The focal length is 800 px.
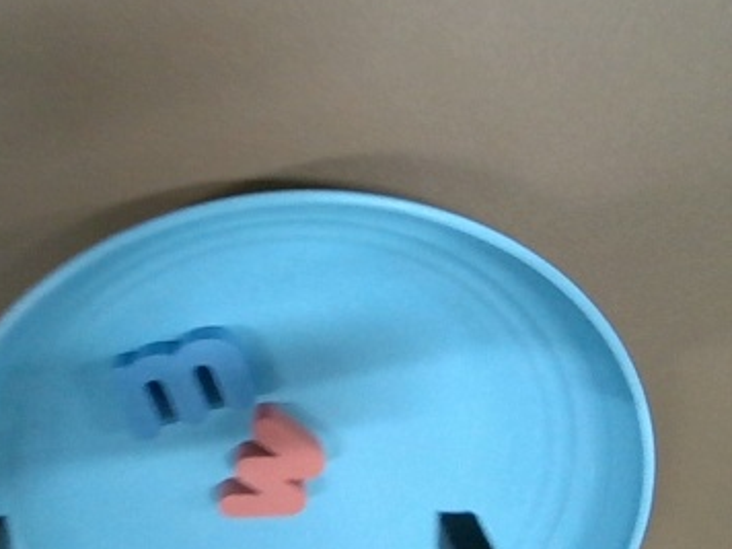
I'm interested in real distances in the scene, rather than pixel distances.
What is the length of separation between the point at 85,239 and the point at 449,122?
3.85 inches

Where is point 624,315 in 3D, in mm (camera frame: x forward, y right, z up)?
(235, 72, -11)

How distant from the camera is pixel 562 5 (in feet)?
0.638

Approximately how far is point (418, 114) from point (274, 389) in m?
0.085

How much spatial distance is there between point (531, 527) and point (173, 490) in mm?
109

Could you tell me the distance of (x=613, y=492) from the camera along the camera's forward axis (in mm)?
237

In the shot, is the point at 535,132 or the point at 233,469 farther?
the point at 233,469

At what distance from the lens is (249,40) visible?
18.6 centimetres

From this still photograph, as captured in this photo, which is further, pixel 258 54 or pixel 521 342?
pixel 521 342

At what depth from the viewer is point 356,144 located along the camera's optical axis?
0.201 m

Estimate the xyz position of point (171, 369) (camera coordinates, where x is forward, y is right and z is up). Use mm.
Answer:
(211, -52, -25)

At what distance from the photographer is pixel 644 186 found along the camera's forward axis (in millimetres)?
218

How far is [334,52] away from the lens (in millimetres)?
190

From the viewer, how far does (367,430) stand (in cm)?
23.4

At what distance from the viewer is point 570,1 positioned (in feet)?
0.638

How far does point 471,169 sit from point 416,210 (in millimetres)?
32

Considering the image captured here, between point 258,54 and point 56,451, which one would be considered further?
point 56,451

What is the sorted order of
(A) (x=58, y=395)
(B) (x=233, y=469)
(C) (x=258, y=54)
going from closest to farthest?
(C) (x=258, y=54), (A) (x=58, y=395), (B) (x=233, y=469)

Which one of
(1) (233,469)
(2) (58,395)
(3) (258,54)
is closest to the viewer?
(3) (258,54)

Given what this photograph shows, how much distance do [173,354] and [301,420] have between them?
0.043 meters

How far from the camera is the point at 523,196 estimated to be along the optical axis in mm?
214

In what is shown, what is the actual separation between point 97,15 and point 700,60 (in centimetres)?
14.8

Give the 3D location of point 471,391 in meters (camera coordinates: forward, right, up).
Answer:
(0.233, 0.030, -0.033)
